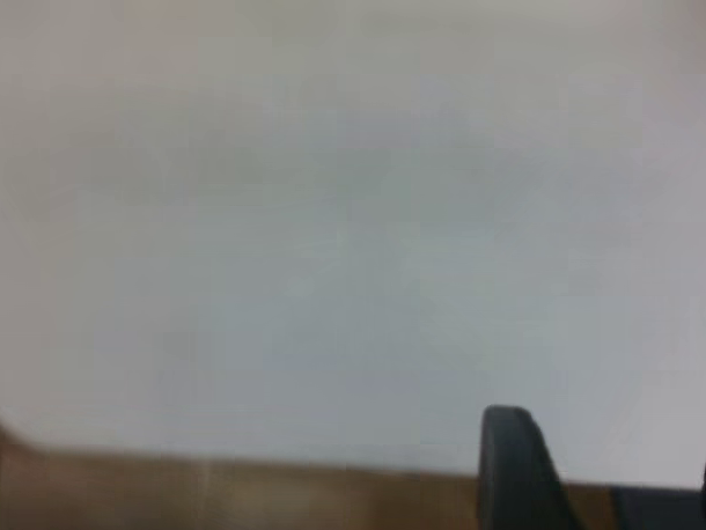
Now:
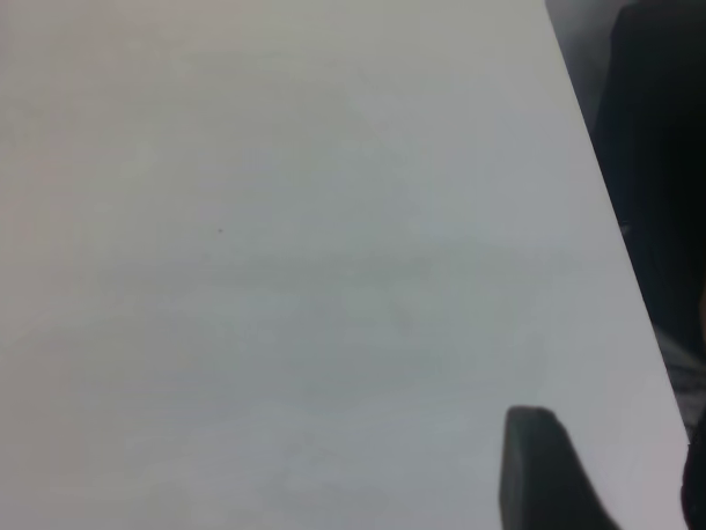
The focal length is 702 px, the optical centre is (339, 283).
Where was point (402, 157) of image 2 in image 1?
out of view
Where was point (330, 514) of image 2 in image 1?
[367, 357]
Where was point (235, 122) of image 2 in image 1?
out of view
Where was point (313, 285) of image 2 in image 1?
[379, 104]
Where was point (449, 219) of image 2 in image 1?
[550, 41]
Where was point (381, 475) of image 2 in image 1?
[425, 325]
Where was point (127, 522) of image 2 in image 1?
[160, 335]
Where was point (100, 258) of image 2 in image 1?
[141, 38]
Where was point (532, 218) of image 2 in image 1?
[648, 53]
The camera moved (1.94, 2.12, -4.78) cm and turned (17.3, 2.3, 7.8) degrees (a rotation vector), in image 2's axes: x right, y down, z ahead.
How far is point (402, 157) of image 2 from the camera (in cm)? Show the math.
Match in image 1: out of view, so can't triangulate
Depth by eye ≈ 56.5 cm
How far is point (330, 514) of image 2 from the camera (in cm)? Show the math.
Match in image 1: (367, 357)
Lens distortion: small
Corrected for the turn = (367, 357) rotated by (-17.3, -2.3, -7.8) degrees = (366, 582)
Disparity in y = 582 - 514 = 68 px
Pixels from centre = 582 - 283 = 299 px
Depth = (focal length * move down - pixels from centre * move ahead) / disparity = (702 * 2.12 - 299 * (-4.78)) / 68 = (1488.24 - (-1429.22)) / 68 = 2917.46 / 68 = 42.9 cm
